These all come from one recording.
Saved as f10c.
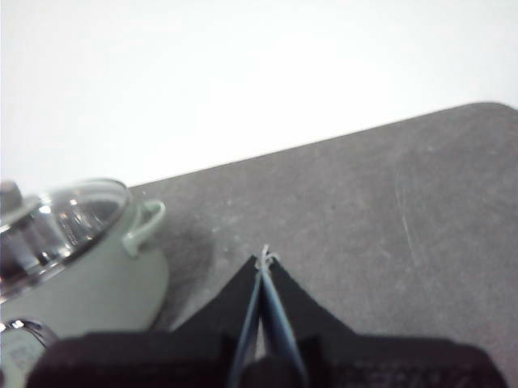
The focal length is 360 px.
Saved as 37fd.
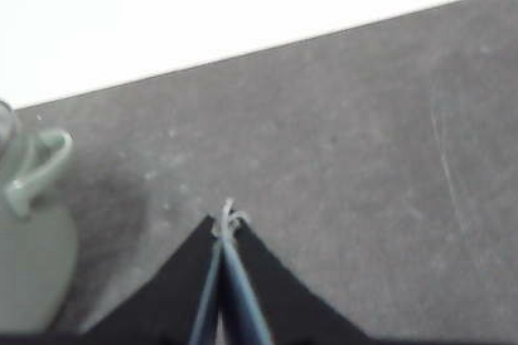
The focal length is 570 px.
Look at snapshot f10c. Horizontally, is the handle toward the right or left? Left
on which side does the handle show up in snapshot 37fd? Left
